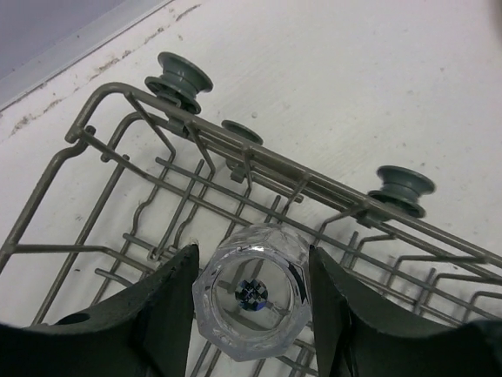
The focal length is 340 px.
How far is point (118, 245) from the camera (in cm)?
23.1
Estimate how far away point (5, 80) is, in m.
0.247
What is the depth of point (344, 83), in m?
0.254
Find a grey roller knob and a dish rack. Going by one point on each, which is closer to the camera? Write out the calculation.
Grey roller knob: at (182, 80), depth ≈ 15.7 cm
Dish rack: at (421, 270), depth ≈ 23.9 cm
Compare the depths: 15.7 < 23.9
Answer: grey roller knob
